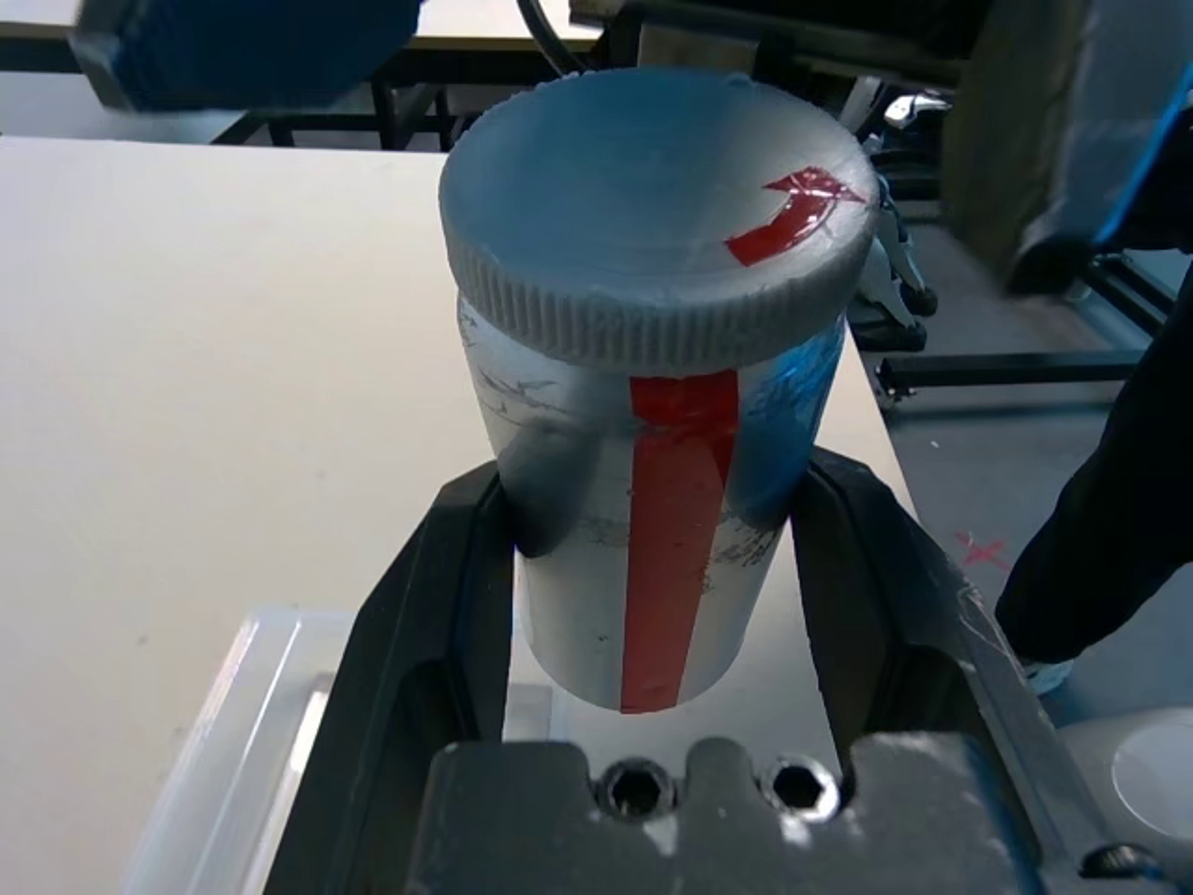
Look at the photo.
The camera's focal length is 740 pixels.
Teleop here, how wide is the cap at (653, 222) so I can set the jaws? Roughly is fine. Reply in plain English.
The cap at (653, 222) is roughly 2 in across.
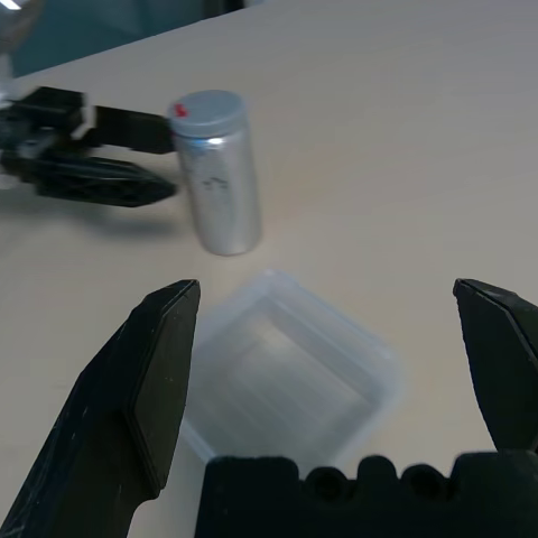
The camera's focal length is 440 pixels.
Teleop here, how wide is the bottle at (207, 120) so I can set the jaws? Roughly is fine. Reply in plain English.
The bottle at (207, 120) is roughly 2 in across.
